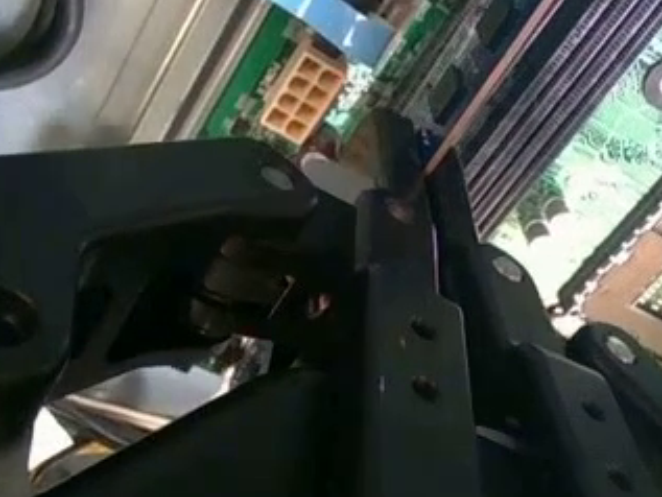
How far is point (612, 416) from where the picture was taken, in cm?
9.1 centimeters
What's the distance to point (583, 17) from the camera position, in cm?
15.8 centimeters
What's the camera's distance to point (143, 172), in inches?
3.9 inches
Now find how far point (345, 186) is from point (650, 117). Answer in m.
0.084 meters
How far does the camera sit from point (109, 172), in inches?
3.8 inches
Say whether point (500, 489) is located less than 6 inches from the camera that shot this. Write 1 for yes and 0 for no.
1
